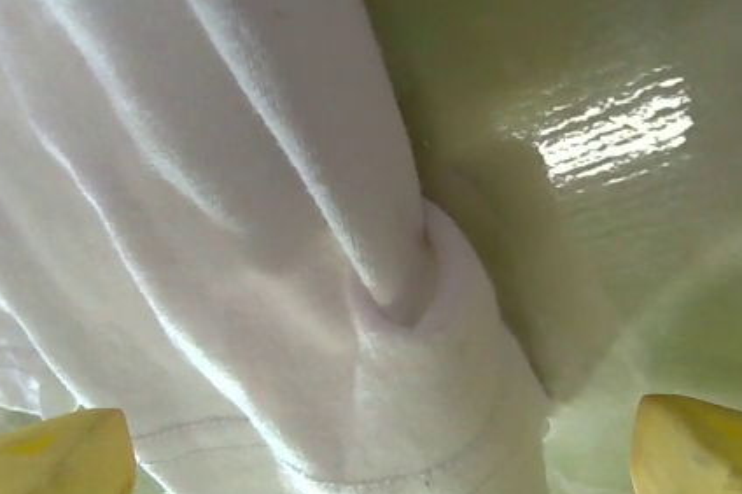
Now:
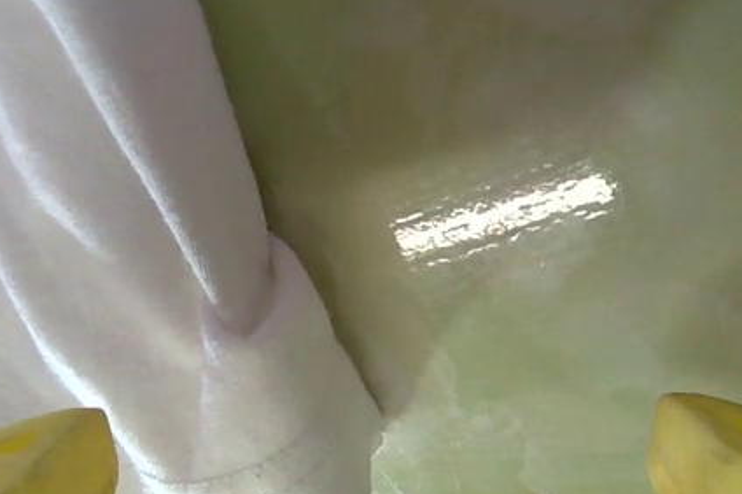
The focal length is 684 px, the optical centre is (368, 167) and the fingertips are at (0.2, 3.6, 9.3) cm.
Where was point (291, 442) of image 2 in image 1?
[464, 446]
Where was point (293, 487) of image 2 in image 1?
out of view
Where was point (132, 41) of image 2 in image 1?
out of view
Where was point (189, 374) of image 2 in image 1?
[337, 362]
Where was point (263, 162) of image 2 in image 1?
[416, 110]
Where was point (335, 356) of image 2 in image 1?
[503, 339]
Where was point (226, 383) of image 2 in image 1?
[387, 380]
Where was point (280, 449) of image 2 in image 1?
[452, 455]
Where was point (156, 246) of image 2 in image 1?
[295, 218]
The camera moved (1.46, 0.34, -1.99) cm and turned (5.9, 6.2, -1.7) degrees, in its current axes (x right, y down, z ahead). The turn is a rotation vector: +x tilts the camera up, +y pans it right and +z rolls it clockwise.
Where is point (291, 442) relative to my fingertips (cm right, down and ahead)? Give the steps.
Same point in image 1: (464, 446)
Lens distortion: small
With the camera's turn undone = (464, 446) rotated by (-5.9, -6.2, 1.7) degrees = (382, 531)
Disparity in x = 382 − 291 = 91 px
Pixels from centre = 382 − 368 = 14 px
Depth = (focal length × move right − pixels from centre × move ahead) / disparity = (684 × 1.46 − 14 × (-1.99)) / 91 = (998.64 − (-27.86)) / 91 = 1026.5 / 91 = 11.3 cm
Right of the camera = (x − centre x) × depth / focal length = (291 − 368) × 11.3 / 684 = -1.3 cm
Down from the camera = (y − centre y) × depth / focal length = (442 − 167) × 11.3 / 684 = 4.5 cm
Offset = (right, down, depth) − fingertips = (-1.3, 4.5, 11.3) − (0.2, 3.6, 9.3) = (-1.5, 0.9, 2.0) cm
Would closing now pinch that exact spot? maybe
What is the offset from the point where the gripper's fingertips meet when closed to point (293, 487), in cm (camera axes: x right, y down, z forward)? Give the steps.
Same point in image 1: out of view, so can't triangulate
Depth by eye ≈ 11.5 cm
Right of the camera = (x − centre x) × depth / focal length = (293 − 368) × 11.5 / 684 = -1.3 cm
Down from the camera = (y − centre y) × depth / focal length = (487 − 167) × 11.5 / 684 = 5.4 cm
Offset = (right, down, depth) − fingertips = (-1.3, 5.4, 11.5) − (0.2, 3.6, 9.3) = (-1.5, 1.8, 2.2) cm
Would closing now pinch that exact spot? no
